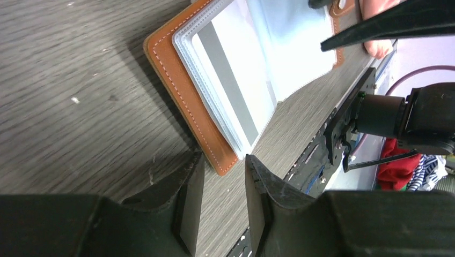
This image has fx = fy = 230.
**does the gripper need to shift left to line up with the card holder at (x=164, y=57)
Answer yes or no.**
yes

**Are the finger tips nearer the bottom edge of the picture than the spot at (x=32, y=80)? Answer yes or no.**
yes

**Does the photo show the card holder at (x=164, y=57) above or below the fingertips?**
above

